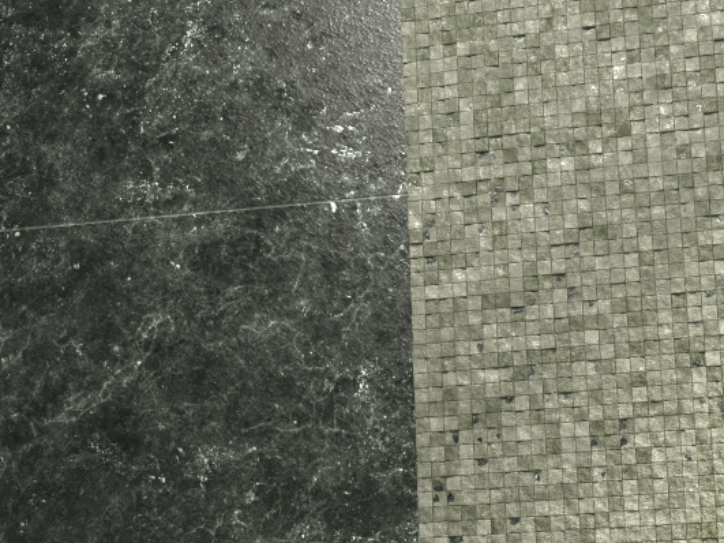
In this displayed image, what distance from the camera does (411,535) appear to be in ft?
5.43

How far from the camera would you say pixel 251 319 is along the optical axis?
180 cm

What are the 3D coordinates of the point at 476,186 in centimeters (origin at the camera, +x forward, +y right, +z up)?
(169, 16, 12)

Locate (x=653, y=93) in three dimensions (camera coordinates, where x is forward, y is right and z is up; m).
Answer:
(1.61, 0.40, 0.25)

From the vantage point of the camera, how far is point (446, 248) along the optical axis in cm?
169

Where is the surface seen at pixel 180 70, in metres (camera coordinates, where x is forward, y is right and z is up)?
(1.91, -0.26, 0.30)

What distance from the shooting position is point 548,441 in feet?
5.24

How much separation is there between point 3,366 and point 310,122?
23.1 inches

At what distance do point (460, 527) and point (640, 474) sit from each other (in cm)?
26

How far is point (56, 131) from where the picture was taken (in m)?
1.97

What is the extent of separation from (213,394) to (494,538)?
1.53 ft

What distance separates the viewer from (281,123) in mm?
1828

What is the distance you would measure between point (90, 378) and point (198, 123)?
405 millimetres

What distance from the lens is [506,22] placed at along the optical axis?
171cm

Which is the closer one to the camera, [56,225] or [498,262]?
[498,262]

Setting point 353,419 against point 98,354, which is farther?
point 98,354

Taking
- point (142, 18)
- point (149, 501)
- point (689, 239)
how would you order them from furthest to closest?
point (142, 18) → point (149, 501) → point (689, 239)

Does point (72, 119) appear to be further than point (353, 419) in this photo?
Yes

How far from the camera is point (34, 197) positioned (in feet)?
6.46

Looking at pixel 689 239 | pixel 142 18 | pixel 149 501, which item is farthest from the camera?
pixel 142 18

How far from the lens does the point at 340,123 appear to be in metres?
1.79

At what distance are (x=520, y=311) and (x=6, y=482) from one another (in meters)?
0.81

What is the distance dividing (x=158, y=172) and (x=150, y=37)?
210 mm
